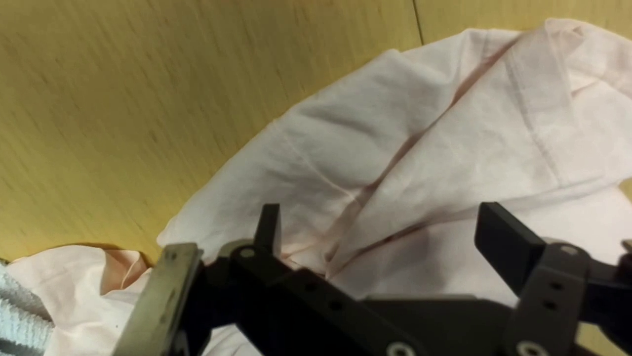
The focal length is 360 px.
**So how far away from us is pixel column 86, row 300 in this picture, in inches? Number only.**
10.0

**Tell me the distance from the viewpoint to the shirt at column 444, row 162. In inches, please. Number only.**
7.5

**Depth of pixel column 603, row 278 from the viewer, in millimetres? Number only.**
111

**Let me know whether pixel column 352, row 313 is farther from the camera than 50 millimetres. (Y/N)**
Y

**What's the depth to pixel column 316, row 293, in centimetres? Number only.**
8.9

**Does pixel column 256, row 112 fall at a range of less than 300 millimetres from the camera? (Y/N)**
Y

